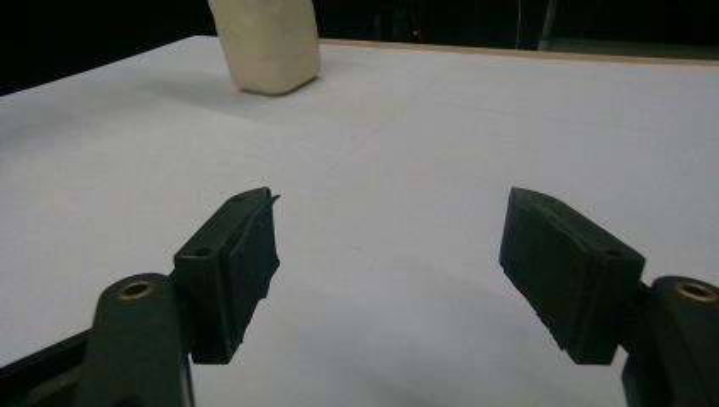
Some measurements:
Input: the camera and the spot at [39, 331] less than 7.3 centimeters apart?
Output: no
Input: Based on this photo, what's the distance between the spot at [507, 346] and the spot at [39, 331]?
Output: Best guess: 20.6 centimeters.
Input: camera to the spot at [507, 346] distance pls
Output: The camera is 14.2 centimeters from the spot at [507, 346].
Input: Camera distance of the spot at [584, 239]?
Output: Close to 7.3 centimeters.
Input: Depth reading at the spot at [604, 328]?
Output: Somewhere near 7.2 centimeters.
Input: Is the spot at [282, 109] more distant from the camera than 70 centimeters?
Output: no
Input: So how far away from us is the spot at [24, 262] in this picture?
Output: 20.7 centimeters or so.
